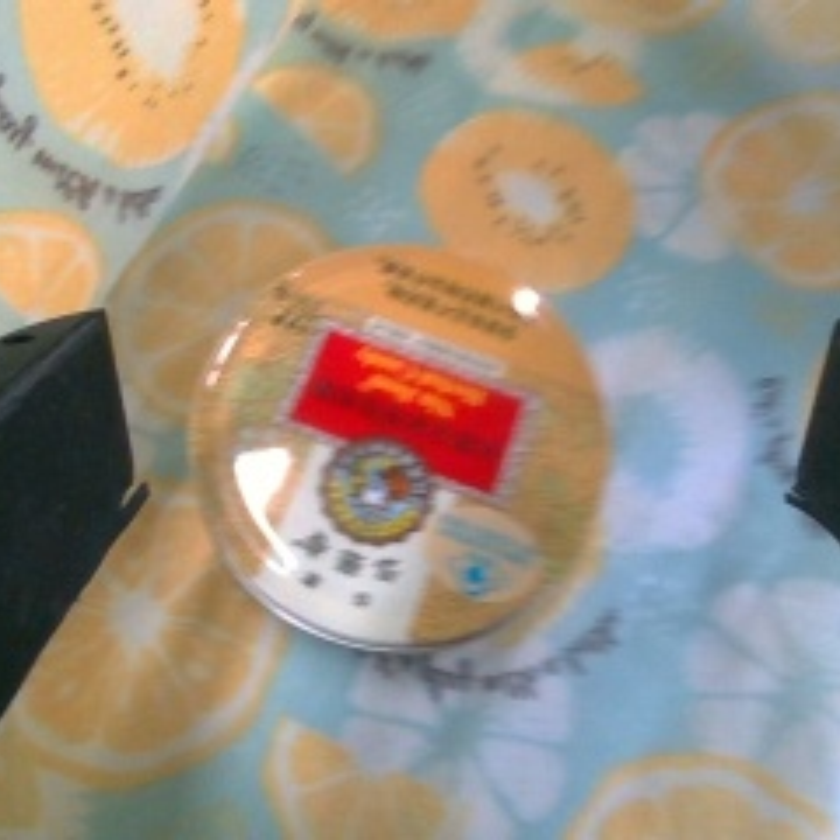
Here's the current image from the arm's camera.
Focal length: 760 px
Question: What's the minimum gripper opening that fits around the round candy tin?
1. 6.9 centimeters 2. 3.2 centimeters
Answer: 1

